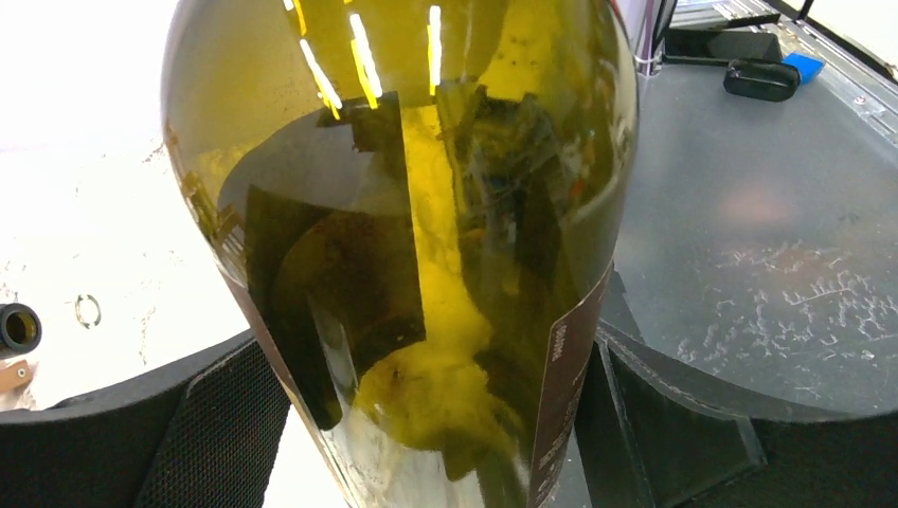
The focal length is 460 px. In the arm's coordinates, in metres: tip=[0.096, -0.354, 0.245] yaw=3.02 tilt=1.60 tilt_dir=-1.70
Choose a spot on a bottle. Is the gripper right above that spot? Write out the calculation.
Bottle: at (400, 132)
Going straight down, the gripper lands at: (468, 505)
Offset right in the image: about 0.007 m, after correcting for the viewing angle (in raw pixels, the point is left of the landing spot)
Offset up in the image: about -0.033 m, after correcting for the viewing angle (in raw pixels, the point is above the landing spot)
Image right, in the arm's axes = (cos(yaw), sin(yaw)) = (cos(3.02), sin(3.02)) = (-0.993, 0.121)
Image up, in the arm's axes = (-sin(yaw), cos(yaw)) = (-0.121, -0.993)
Move = offset right * image right + offset up * image up = 0.007 * (-0.993, 0.121) + (-0.033) * (-0.121, -0.993) = (-0.003, 0.034) m
Goal = tip + move = (0.096, -0.354) + (-0.003, 0.034) = (0.093, -0.320) m
Length of the move = sqrt((-0.003)^2 + 0.034^2) = 0.034 m
Lined up (within 0.02 m)? 0.034 >= 0.02, so no
